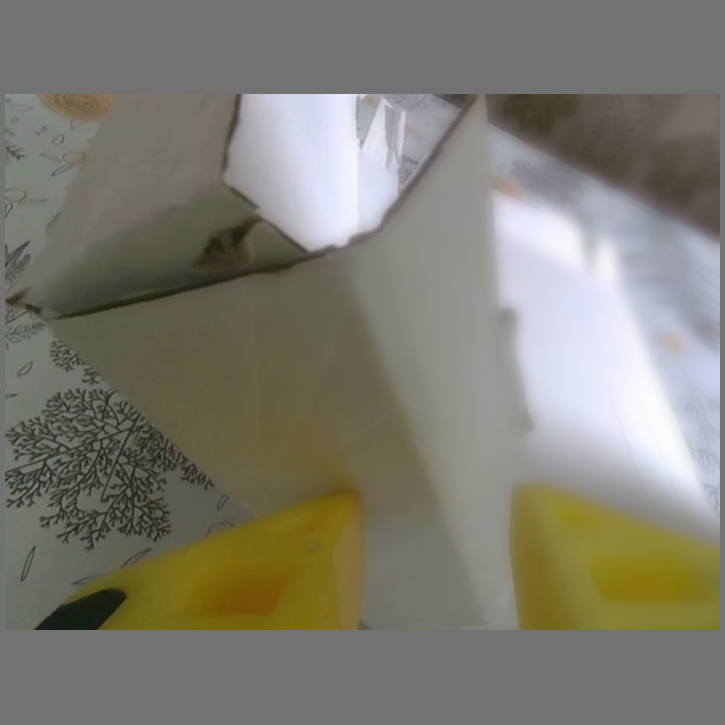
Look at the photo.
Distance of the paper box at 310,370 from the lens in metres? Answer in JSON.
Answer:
{"answer_m": 0.068}
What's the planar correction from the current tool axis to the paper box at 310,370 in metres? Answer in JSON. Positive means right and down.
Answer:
{"right_m": -0.014, "down_m": -0.034}
